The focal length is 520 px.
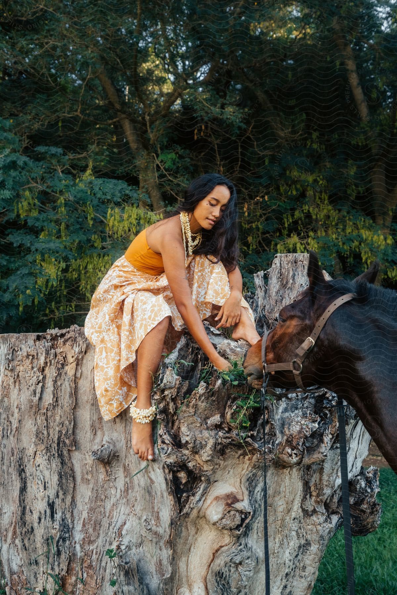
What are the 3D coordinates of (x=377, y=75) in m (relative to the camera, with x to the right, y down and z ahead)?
(1.93, -2.38, 5.63)

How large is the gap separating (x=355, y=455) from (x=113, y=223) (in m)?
3.34

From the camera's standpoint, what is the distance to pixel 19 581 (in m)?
2.77

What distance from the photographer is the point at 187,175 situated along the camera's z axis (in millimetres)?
5875

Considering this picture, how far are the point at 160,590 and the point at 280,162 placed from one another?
4.50 m

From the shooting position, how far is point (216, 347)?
90.6 inches

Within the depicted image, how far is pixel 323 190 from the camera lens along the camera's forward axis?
5.45 metres

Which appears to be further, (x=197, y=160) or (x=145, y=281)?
(x=197, y=160)

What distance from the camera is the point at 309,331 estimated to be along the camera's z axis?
1922 millimetres

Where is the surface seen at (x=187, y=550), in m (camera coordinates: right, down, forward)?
(-0.05, 1.08, 2.24)

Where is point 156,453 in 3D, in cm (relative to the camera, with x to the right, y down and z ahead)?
(-18, 69, 230)

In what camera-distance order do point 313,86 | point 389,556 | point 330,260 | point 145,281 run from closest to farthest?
point 145,281 < point 389,556 < point 330,260 < point 313,86

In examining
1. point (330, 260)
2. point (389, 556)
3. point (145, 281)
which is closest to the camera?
point (145, 281)

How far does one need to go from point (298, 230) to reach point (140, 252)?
301 centimetres

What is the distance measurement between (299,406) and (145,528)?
0.88 meters

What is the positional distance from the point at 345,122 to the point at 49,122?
10.8ft

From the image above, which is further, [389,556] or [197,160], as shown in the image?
[197,160]

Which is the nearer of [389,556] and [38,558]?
[38,558]

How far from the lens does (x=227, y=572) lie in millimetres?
2189

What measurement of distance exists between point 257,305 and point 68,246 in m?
2.71

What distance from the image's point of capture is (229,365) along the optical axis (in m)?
2.13

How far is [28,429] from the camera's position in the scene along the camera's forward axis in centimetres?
281

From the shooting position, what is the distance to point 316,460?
221 cm
